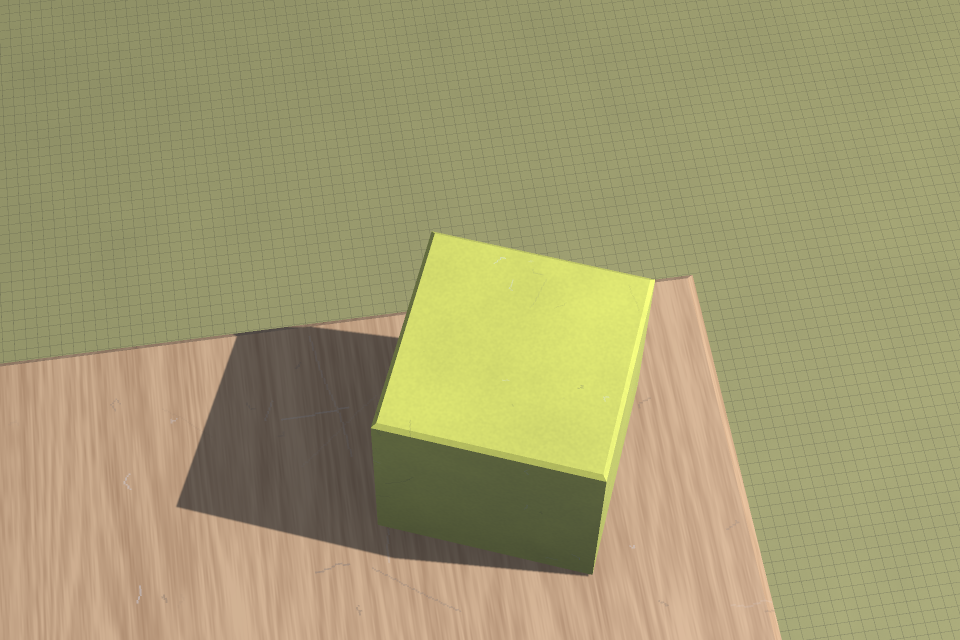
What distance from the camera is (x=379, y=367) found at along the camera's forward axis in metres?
0.51

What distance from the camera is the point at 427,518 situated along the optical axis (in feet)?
1.56

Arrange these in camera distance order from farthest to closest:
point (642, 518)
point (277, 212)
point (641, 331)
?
point (277, 212)
point (642, 518)
point (641, 331)

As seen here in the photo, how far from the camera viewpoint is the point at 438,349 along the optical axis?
1.484ft

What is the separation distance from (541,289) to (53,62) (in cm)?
118.9

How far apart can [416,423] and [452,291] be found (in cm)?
3.4

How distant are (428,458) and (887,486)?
1005mm

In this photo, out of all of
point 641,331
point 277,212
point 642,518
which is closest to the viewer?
point 641,331

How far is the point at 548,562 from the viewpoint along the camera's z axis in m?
0.48

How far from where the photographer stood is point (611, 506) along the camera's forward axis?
0.49 meters

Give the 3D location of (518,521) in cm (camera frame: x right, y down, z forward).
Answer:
(0.9, 4.6, 46.6)

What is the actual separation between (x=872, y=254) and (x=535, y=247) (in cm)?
24.8

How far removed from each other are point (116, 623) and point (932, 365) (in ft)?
3.49

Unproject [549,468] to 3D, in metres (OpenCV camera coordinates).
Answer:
(0.015, 0.032, 0.439)

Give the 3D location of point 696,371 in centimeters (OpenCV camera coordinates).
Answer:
(5.4, 1.3, 51.0)

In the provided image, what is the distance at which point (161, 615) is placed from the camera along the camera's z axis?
47.6 cm

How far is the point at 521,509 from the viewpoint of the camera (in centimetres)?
46.0

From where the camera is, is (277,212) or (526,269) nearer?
(526,269)

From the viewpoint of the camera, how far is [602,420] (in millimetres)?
444

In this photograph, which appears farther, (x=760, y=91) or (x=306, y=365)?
(x=760, y=91)

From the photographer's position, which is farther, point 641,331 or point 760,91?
point 760,91

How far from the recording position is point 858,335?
57.77 inches

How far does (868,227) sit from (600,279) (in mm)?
1086
